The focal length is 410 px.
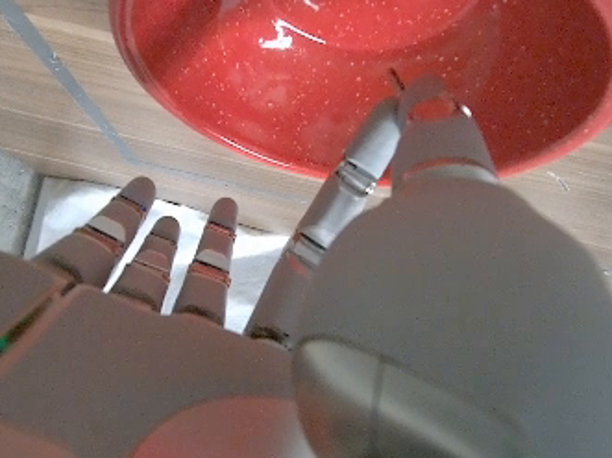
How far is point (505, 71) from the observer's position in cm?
17.1

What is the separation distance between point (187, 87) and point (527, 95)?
0.444 ft

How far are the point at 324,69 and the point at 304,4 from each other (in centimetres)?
3.2

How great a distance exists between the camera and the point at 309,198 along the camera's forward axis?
47.9 centimetres

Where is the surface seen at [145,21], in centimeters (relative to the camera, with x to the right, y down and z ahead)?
(-5.5, -6.6, 13.2)

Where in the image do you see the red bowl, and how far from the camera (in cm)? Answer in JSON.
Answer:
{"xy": [228, 12], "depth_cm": 17.5}

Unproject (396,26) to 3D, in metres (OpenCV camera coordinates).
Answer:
(0.039, -0.083, 0.186)

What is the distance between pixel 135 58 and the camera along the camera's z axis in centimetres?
14.3

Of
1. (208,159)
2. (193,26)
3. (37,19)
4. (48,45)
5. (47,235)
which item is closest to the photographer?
(193,26)

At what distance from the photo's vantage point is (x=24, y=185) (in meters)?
0.63

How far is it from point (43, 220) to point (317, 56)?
0.61m

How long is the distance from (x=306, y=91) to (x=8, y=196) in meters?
0.61

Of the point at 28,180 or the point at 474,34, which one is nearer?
the point at 474,34

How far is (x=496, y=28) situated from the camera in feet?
0.55

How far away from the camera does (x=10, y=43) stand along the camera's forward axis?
25.7cm

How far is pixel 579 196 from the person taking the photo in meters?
0.34

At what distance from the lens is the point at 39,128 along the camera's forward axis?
16.68 inches

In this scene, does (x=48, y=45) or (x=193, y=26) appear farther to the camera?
(x=48, y=45)
